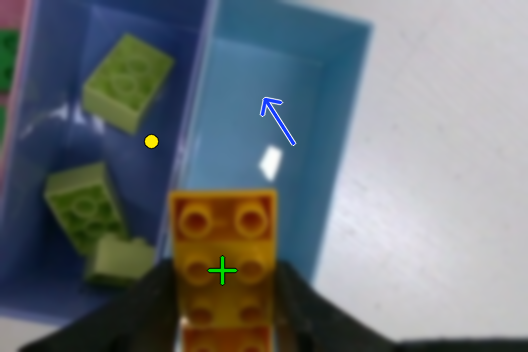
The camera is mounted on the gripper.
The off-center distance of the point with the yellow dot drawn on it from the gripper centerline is 4.8 cm to the left.
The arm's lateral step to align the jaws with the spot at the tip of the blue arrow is 2.1 cm to the right.
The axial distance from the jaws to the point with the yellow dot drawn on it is 11.6 cm.
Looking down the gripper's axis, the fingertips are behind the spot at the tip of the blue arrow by 13.9 cm.
